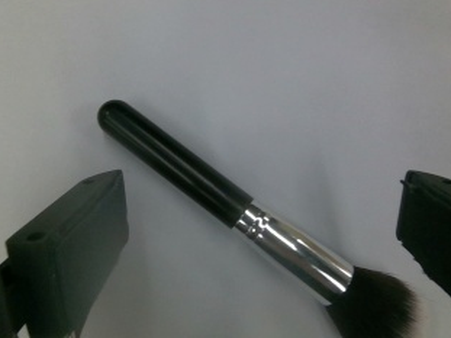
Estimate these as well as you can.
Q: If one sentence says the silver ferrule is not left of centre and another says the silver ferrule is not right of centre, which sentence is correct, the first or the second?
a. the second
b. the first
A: b.
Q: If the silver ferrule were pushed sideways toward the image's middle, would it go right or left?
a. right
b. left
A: b.
